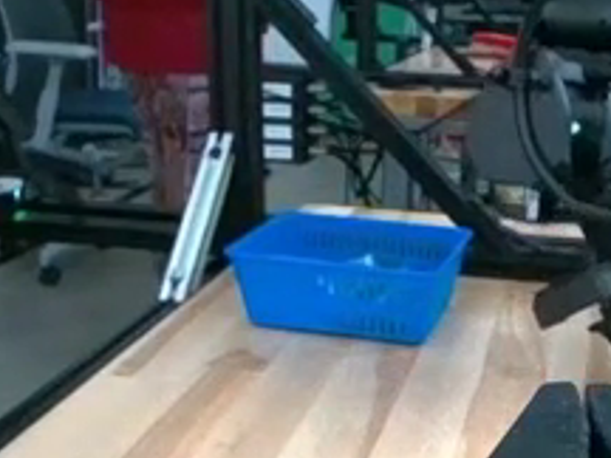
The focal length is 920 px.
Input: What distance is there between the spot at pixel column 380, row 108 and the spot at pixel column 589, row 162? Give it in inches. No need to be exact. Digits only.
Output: 11
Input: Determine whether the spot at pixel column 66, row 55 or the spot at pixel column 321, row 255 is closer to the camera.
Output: spot at pixel column 321, row 255
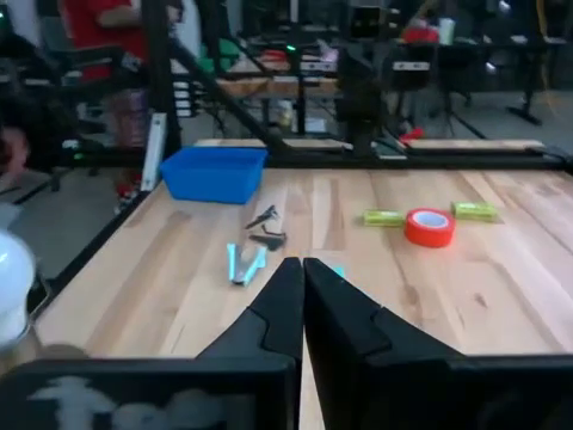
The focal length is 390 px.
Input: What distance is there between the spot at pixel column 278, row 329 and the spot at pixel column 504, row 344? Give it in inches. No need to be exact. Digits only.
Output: 14
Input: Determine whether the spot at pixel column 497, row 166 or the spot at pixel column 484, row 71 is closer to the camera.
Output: spot at pixel column 497, row 166
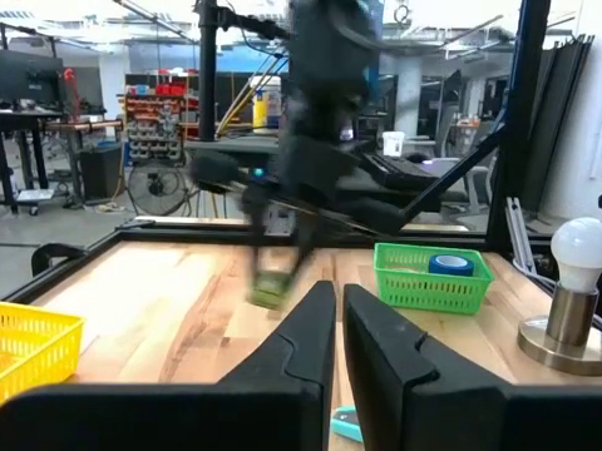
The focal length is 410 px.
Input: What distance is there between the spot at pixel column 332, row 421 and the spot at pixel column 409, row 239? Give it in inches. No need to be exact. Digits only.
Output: 22
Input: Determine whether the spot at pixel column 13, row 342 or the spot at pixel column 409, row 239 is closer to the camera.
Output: spot at pixel column 13, row 342
